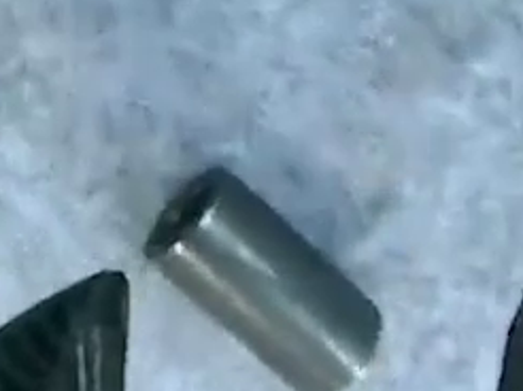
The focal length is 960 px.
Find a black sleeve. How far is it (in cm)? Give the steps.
Position in the image: (264, 283)
Endpoints: (170, 198), (365, 373)
Size in the image = sqrt((365 - 170)^2 + (373 - 198)^2) = 262 px
Actual size: about 4.6 cm
Depth = focal length * actual size / size in the image = 960 * 4.6 / 262 = 16.9 cm
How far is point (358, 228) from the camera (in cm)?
16.1
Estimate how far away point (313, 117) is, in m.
0.151
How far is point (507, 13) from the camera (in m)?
0.145
